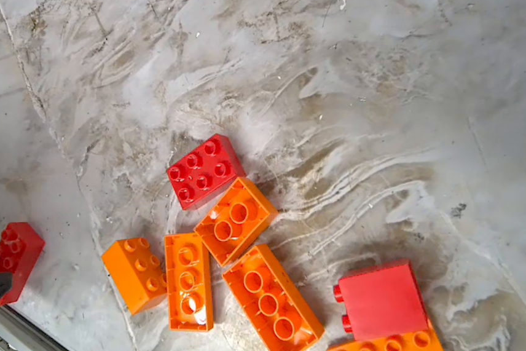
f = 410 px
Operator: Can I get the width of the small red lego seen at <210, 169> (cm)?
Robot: 3.1cm.
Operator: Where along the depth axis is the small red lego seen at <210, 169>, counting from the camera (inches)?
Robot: 11.3in.
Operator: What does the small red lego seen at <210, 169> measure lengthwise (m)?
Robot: 0.049m.
